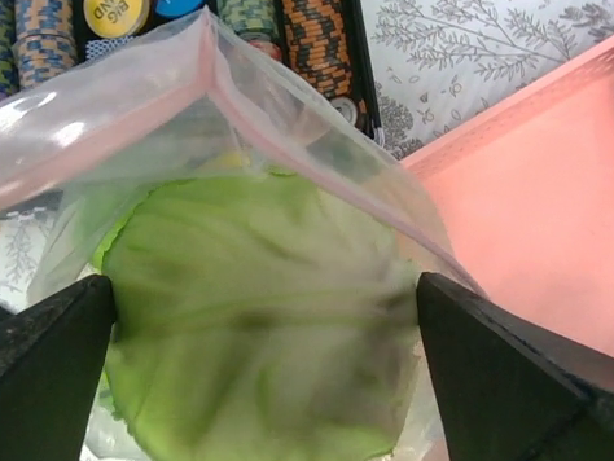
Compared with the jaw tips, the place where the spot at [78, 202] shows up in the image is higher.
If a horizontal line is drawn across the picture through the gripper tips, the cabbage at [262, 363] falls below it.
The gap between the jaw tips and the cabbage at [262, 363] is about 2.1 centimeters.
